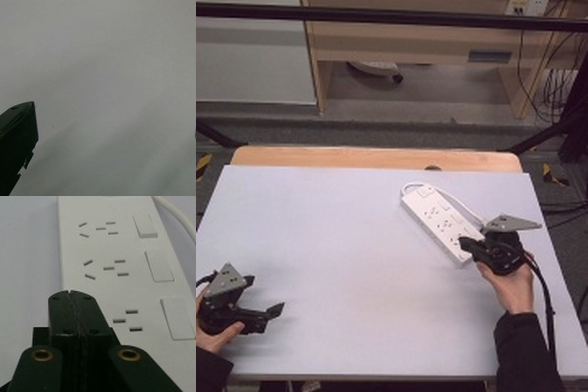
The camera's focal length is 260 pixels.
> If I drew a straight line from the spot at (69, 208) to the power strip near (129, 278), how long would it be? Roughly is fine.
roughly 9 centimetres
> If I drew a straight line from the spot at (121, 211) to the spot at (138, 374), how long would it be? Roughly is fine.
roughly 19 centimetres
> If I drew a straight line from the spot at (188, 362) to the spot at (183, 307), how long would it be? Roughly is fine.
roughly 4 centimetres
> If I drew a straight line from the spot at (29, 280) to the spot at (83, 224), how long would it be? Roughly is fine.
roughly 7 centimetres
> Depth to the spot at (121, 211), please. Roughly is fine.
roughly 24 centimetres
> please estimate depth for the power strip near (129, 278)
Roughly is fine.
roughly 19 centimetres
